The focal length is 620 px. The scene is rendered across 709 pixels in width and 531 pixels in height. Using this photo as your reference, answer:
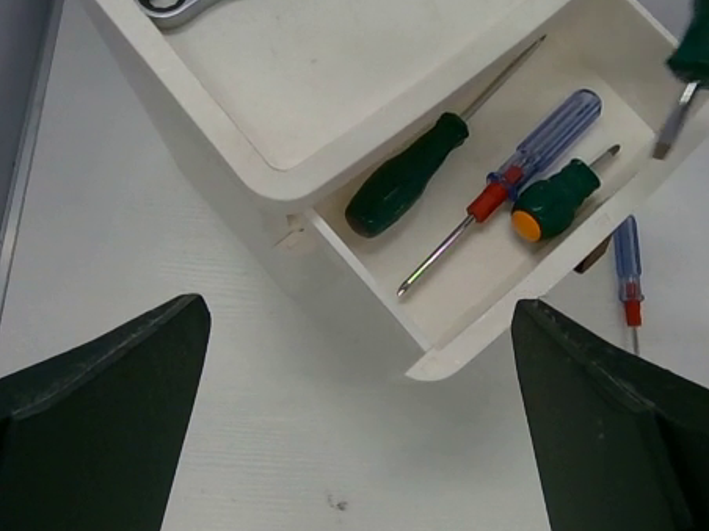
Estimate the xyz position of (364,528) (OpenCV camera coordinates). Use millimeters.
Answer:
(9, 206, 487)

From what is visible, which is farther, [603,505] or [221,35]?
[221,35]

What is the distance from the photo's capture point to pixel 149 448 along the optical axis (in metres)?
0.117

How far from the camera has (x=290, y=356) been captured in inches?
20.40

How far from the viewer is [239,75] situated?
31.5cm

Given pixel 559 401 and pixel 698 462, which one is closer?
pixel 698 462

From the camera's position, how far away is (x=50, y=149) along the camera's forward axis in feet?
1.833

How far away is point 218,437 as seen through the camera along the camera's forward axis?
50.1cm

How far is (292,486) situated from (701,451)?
18.34 inches

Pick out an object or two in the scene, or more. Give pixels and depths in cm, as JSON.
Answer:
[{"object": "long green screwdriver", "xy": [413, 173], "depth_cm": 35.8}]

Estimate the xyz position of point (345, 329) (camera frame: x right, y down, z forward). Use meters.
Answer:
(-0.007, 0.054, 0.525)

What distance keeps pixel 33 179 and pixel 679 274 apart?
58.8 cm

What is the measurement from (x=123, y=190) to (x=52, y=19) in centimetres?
20.1

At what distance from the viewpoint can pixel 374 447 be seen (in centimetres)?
50.2

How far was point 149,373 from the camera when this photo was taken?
11.6 centimetres

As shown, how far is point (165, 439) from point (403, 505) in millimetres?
405

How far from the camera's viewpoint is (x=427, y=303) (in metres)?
0.367

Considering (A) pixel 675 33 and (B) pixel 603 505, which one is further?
(A) pixel 675 33
